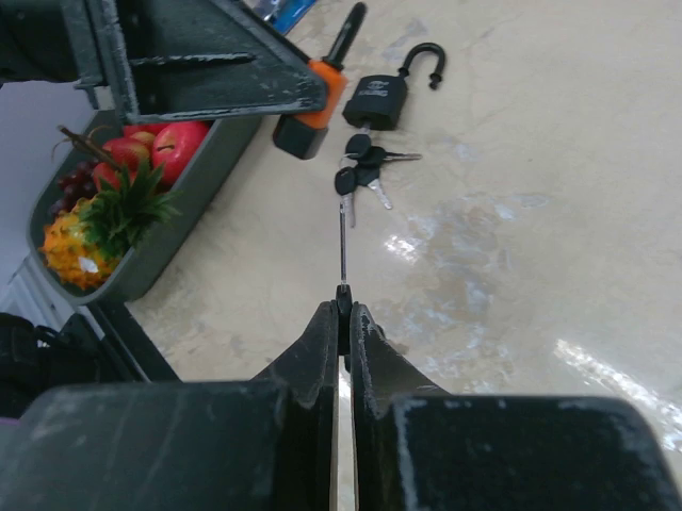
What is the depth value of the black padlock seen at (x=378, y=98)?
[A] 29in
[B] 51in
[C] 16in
[C] 16in
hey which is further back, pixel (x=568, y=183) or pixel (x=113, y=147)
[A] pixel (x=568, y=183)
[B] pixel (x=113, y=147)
[B] pixel (x=113, y=147)
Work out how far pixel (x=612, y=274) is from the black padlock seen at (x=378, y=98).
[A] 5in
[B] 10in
[B] 10in
